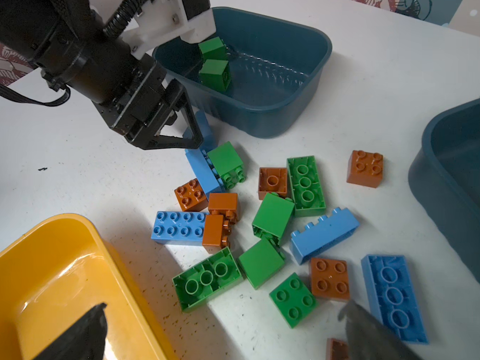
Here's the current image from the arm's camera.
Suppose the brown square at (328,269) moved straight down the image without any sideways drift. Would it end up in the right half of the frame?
Yes.
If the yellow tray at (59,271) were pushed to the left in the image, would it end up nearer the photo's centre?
No.
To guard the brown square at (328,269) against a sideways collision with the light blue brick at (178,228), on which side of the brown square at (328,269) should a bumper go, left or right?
Left.
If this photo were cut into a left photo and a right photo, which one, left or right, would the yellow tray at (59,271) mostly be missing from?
Right.
